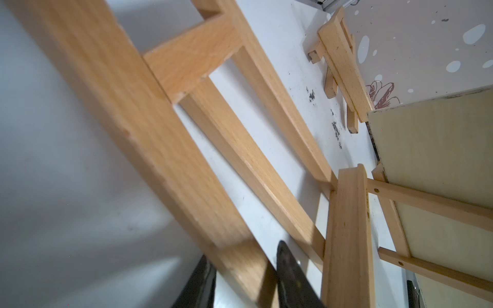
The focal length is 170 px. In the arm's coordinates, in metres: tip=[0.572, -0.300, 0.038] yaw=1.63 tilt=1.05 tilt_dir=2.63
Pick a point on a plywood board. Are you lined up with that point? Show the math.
Plywood board: at (434, 136)
Where the gripper would land, going straight down: (245, 248)
Offset right in the picture ≈ 0.218 m
Offset up in the picture ≈ 0.099 m
Picture right, in the arm's axes = (cos(yaw), sin(yaw)) = (cos(1.63), sin(1.63)) = (-0.059, 0.998)
Picture up, in the arm's axes = (-sin(yaw), cos(yaw)) = (-0.998, -0.059)
Move = offset right * picture right + offset up * picture up = 0.218 * (-0.059, 0.998) + 0.099 * (-0.998, -0.059) = (-0.112, 0.212) m
Goal = tip + move = (0.572, -0.300) + (-0.112, 0.212) = (0.460, -0.088) m
Length of the move = sqrt((-0.112)^2 + 0.212^2) = 0.240 m
Lined up (within 0.02 m)? 0.240 >= 0.02, so no
